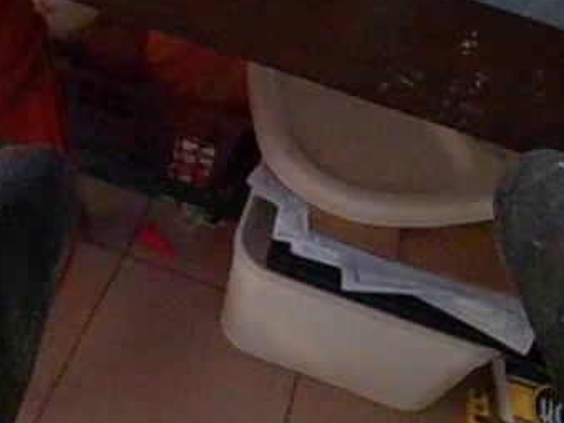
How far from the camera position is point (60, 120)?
2.326 feet

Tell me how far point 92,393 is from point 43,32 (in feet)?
1.45

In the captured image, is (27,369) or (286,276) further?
(286,276)

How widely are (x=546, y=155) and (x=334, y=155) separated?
64.6 centimetres

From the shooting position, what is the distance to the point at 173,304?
2.914ft

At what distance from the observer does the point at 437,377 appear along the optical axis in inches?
31.30

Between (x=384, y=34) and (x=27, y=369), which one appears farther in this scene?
(x=384, y=34)

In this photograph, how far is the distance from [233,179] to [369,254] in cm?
31.8

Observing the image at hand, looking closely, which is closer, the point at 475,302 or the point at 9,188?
the point at 9,188

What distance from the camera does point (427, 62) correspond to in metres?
0.25

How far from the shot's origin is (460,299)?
69.9 centimetres

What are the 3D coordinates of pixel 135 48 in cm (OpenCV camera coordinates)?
(-19.5, -21.7, 85.8)

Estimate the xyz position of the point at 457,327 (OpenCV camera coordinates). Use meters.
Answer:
(0.183, 0.120, 0.719)

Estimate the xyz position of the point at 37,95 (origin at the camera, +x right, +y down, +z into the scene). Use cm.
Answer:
(-24.8, -11.8, 65.2)

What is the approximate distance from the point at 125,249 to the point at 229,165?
0.19 metres

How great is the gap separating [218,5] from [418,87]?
0.287 feet

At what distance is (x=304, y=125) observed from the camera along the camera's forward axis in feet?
2.50

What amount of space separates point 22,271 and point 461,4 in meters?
0.19

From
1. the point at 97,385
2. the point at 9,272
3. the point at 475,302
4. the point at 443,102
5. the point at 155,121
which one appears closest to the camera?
the point at 9,272

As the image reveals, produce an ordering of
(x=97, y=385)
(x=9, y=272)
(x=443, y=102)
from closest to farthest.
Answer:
(x=9, y=272) → (x=443, y=102) → (x=97, y=385)

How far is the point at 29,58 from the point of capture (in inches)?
22.11

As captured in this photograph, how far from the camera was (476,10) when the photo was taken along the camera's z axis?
22.3 cm

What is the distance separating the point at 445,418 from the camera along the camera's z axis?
89.5 cm
